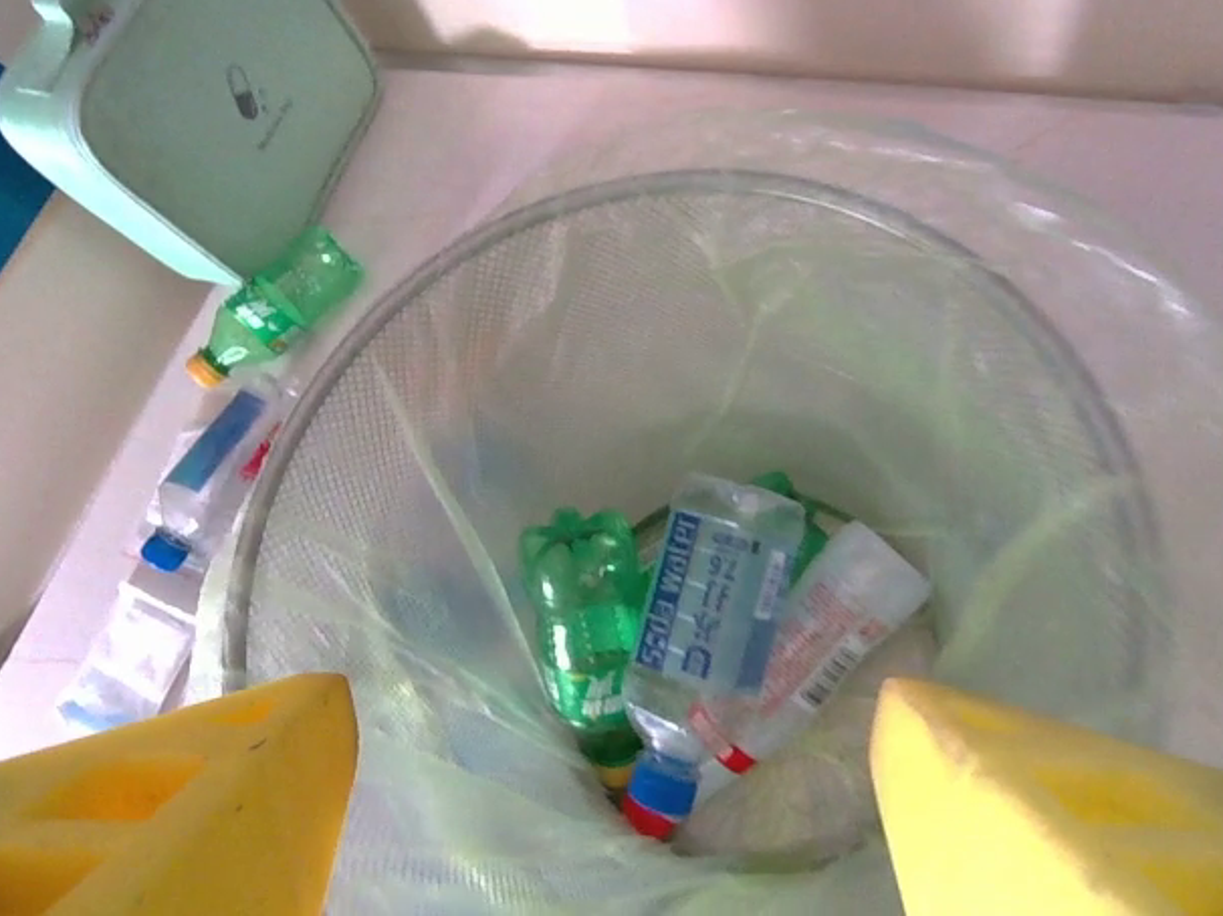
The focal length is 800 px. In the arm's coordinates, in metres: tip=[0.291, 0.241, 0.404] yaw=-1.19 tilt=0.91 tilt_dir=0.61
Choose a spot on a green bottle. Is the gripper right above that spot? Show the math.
Green bottle: at (592, 614)
Spot straight below the gripper: (805, 767)
Error right in the picture ≈ -0.093 m
Error up in the picture ≈ 0.071 m
Picture right, in the arm's axes = (cos(yaw), sin(yaw)) = (cos(-1.19), sin(-1.19)) = (0.372, -0.928)
Picture up, in the arm's axes = (-sin(yaw), cos(yaw)) = (0.928, 0.372)
Move = error right * picture right + error up * picture up = -0.093 * (0.372, -0.928) + 0.071 * (0.928, 0.372) = (0.031, 0.113) m
Goal = tip + move = (0.291, 0.241) + (0.031, 0.113) = (0.322, 0.354) m
Distance to move = sqrt(0.031^2 + 0.113^2) = 0.117 m
Lined up (within 0.02 m)? 0.117 >= 0.02, so no
